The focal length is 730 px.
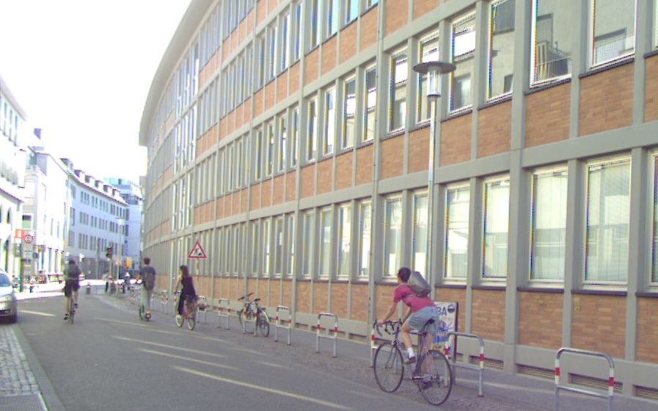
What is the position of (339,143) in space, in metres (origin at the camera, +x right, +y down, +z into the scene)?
(0.28, -1.56, 19.41)

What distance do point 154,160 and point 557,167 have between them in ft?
154

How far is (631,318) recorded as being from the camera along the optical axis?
9.99m

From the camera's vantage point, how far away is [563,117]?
1161 centimetres

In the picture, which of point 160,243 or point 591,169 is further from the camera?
point 160,243

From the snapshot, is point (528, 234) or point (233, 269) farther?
point (233, 269)

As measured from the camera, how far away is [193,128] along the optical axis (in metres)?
38.6

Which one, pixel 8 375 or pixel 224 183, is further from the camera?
pixel 224 183

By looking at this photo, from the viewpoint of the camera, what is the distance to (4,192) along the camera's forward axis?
210 ft

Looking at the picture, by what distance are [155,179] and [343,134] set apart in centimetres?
3574

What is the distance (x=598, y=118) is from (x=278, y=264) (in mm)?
14290

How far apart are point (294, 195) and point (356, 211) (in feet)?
14.4

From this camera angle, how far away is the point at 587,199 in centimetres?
1114

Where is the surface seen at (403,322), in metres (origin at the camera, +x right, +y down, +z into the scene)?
(1.01, 1.51, 9.67)

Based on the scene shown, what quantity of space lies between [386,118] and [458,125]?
308 cm

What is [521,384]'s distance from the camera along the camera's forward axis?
10.8 m

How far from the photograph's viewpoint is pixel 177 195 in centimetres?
4056

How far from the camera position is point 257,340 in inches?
653

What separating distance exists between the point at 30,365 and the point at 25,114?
65.6 metres

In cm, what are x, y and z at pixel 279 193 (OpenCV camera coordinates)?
(-155, -35, 2349)

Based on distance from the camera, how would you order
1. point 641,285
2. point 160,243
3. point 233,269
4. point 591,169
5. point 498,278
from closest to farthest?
point 641,285 < point 591,169 < point 498,278 < point 233,269 < point 160,243

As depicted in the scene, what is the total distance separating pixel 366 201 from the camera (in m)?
17.9

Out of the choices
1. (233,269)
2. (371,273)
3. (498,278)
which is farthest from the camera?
(233,269)
